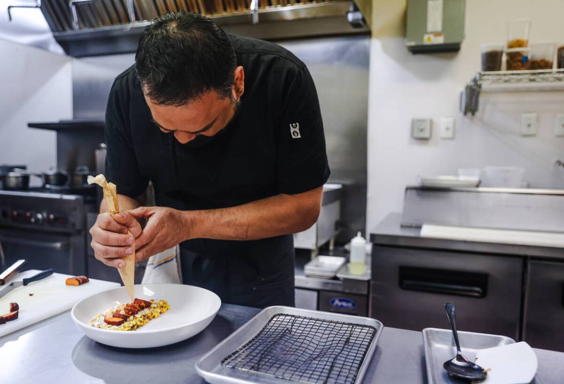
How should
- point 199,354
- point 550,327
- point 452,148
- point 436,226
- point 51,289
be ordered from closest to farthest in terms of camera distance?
point 199,354 < point 51,289 < point 550,327 < point 436,226 < point 452,148

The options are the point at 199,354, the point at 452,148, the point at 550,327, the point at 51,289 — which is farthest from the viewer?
the point at 452,148

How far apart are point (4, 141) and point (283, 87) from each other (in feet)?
10.6

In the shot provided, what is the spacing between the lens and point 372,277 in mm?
2088

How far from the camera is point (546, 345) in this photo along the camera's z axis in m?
1.85

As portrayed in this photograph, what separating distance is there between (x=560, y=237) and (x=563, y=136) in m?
0.85

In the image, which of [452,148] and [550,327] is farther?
[452,148]

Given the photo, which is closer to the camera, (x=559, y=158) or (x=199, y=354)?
(x=199, y=354)

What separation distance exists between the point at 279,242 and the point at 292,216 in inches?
9.2

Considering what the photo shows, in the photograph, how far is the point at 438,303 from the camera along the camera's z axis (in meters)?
1.98

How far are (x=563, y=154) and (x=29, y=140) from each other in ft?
13.1

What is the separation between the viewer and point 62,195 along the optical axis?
9.46 ft

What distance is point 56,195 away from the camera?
113 inches

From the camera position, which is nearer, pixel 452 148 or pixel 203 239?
pixel 203 239

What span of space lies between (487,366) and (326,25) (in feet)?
8.00

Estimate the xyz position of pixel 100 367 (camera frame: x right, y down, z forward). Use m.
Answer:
(-0.35, 0.34, 0.84)

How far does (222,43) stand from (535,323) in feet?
5.70

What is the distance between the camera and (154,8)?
9.81 ft

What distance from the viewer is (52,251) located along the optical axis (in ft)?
9.55

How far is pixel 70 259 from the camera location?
288cm

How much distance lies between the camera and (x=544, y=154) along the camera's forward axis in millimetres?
2531

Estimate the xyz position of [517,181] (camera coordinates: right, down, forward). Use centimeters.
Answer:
(133, -6, 246)

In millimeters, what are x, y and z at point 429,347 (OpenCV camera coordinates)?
(304, 319, 898)
